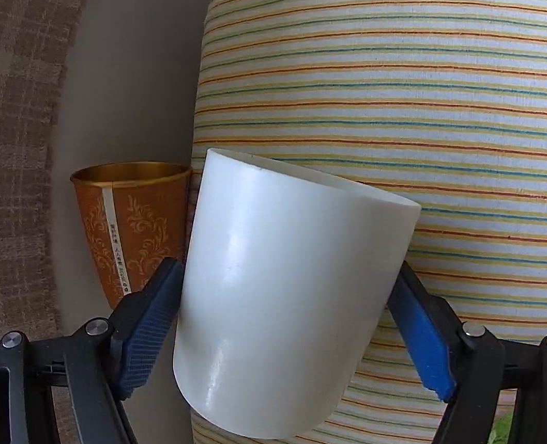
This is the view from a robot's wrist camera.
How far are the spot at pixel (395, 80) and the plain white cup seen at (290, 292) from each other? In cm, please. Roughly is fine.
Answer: 9
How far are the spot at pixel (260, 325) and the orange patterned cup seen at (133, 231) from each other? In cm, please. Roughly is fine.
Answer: 8
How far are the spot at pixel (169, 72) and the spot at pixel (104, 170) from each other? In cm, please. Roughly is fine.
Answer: 9
